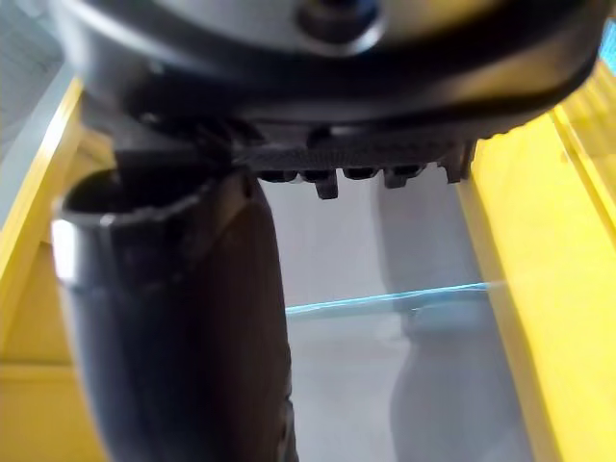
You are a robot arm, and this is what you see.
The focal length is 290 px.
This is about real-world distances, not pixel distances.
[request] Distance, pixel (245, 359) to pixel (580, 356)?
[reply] 252 millimetres
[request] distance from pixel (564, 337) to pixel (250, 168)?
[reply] 273 millimetres
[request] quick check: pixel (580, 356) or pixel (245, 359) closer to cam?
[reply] pixel (245, 359)
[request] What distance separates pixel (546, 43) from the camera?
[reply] 49 millimetres
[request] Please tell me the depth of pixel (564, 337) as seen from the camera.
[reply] 221 millimetres
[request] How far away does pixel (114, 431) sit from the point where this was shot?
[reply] 49 millimetres
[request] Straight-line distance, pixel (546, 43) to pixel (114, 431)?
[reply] 101 millimetres
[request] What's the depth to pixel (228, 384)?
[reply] 56 millimetres
